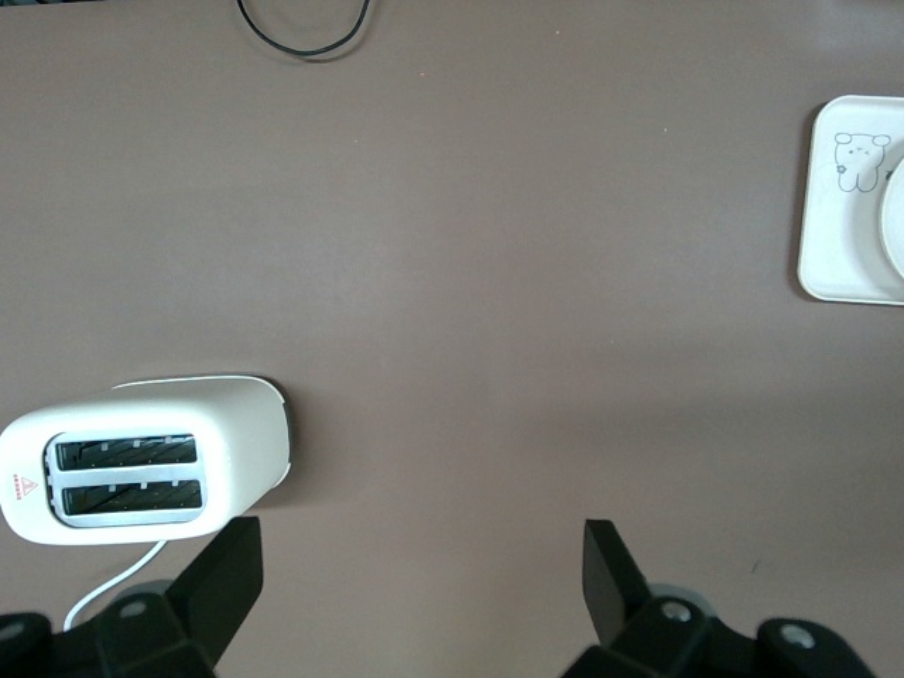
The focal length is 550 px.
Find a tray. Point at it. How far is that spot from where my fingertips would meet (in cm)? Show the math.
Where the fingertips would meet: pixel (422, 552), depth ≈ 16.4 cm
Tray: pixel (846, 213), depth ≈ 60.1 cm
Ahead = object depth − fingertip depth = 60.1 − 16.4 = 43.7 cm
Right of the fingertips ≈ 44.3 cm
Down from the fingertips ≈ -20.7 cm
Total distance = √(ahead² + right² + down²) = √(43.7² + 44.3² + (-20.7)²) = 65.6 cm
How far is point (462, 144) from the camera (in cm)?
61.0
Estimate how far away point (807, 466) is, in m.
0.625
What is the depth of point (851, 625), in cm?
63.6
